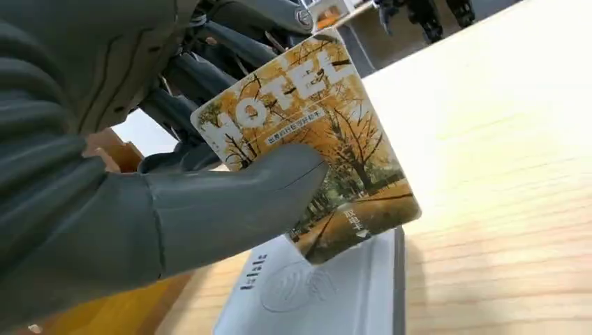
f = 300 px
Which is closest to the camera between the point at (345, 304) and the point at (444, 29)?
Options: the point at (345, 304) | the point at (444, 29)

the point at (345, 304)

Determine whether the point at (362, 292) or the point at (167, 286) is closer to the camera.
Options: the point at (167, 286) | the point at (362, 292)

the point at (362, 292)

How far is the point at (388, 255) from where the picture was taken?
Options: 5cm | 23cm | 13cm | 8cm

13cm

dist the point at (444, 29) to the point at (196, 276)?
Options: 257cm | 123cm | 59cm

257cm

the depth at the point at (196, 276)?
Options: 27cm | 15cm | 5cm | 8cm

27cm

